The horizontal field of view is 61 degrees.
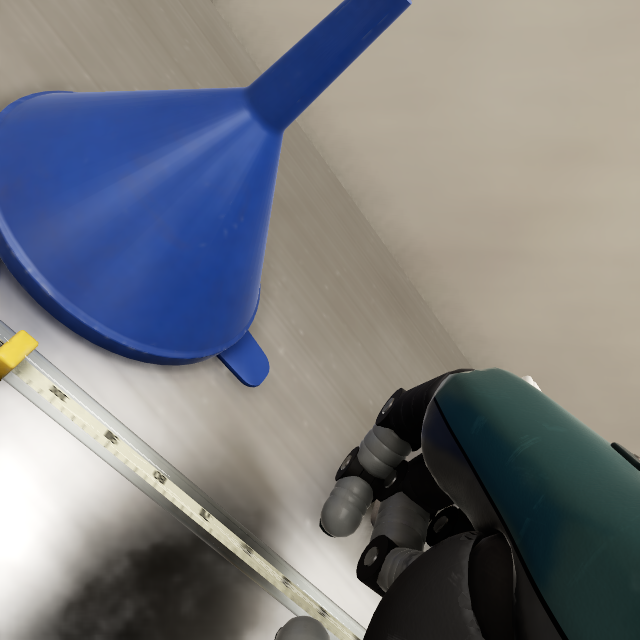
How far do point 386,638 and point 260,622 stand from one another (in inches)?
3.61

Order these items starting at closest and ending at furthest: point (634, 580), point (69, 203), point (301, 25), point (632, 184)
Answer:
point (634, 580) → point (69, 203) → point (632, 184) → point (301, 25)

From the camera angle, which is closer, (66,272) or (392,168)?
(66,272)

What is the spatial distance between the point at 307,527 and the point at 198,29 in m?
0.287

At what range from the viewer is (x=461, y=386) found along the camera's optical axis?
0.423 feet

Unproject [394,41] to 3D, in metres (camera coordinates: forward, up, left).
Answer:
(0.371, 0.192, -0.051)

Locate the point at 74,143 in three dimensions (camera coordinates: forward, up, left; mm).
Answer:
(163, 54, 74)

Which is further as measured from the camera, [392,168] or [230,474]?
[392,168]

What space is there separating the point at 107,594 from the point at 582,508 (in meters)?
0.120

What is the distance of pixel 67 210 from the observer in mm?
159

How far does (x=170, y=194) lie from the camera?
16.3 cm

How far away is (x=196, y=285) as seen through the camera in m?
0.177

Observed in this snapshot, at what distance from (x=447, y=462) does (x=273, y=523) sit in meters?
0.099

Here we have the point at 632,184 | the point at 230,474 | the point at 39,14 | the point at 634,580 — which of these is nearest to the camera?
the point at 634,580

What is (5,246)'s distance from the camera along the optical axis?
0.157 metres

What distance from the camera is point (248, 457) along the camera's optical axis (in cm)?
19.9

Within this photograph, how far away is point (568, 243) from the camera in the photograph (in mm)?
393

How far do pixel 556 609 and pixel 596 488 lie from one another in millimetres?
21

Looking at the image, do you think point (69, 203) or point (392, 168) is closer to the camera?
point (69, 203)

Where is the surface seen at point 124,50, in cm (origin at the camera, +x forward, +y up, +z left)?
(25.6, 12.8, 9.3)

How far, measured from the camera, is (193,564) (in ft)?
0.534

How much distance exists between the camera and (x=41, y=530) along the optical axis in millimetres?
136

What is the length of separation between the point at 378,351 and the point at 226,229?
158 mm
